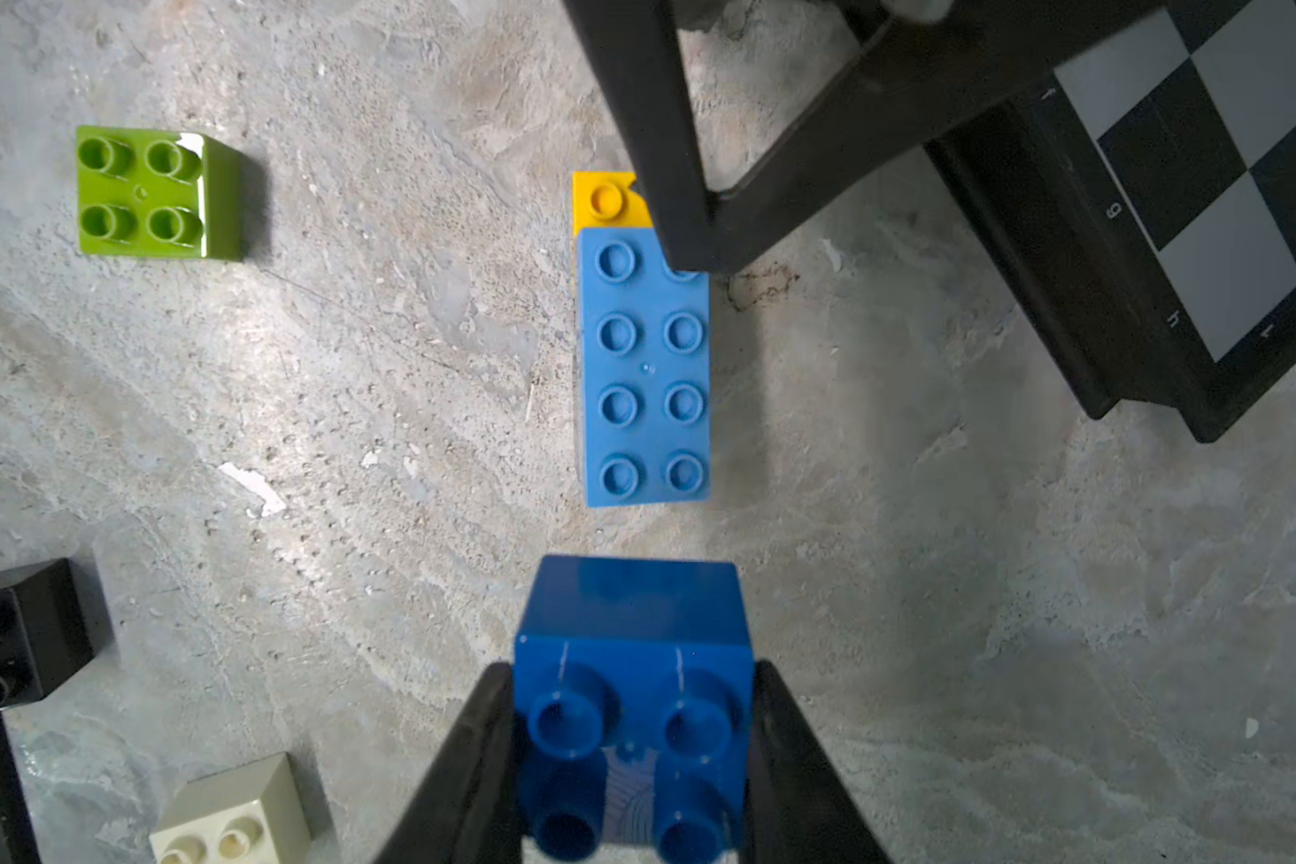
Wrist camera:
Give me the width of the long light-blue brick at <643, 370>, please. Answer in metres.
Approx. 0.030 metres.

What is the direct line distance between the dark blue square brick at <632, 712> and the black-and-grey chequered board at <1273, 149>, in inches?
Approx. 10.2 inches.

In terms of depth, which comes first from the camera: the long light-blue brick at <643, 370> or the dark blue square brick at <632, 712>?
The dark blue square brick.

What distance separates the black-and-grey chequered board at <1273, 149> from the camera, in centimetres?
Approx. 19.1 centimetres.

